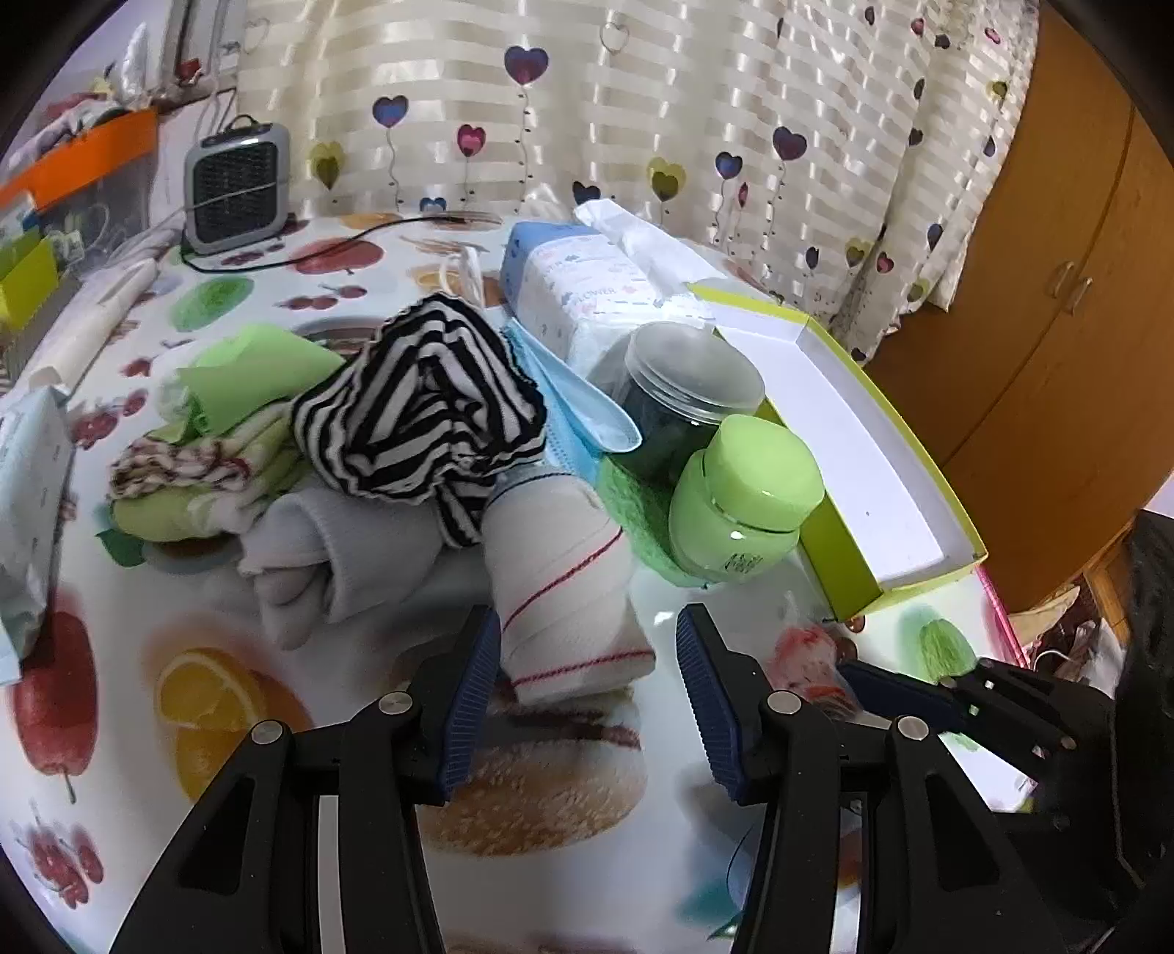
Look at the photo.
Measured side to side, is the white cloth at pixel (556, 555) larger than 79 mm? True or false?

false

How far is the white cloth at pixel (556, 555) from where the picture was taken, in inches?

5.3 in

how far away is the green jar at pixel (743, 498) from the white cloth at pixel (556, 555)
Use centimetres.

7.3 cm

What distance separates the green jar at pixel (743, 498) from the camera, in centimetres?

15.9 cm

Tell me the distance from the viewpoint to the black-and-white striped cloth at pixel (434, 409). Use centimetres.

13.8 cm

